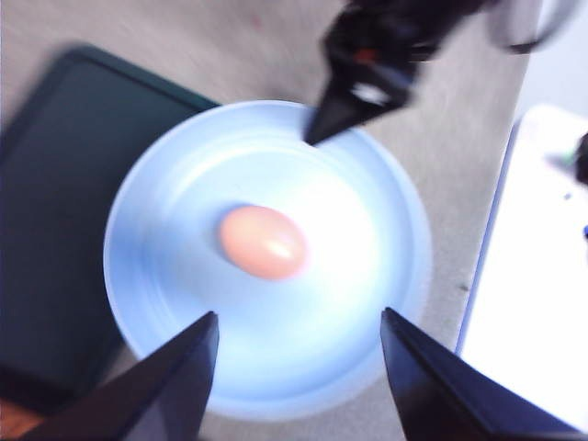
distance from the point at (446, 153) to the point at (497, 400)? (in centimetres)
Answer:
32.5
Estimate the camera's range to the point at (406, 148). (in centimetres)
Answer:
37.3
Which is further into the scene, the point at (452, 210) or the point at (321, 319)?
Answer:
point at (452, 210)
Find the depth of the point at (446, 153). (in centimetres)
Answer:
37.6
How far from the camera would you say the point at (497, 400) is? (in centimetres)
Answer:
7.8
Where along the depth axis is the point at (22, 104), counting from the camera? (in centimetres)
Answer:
34.0
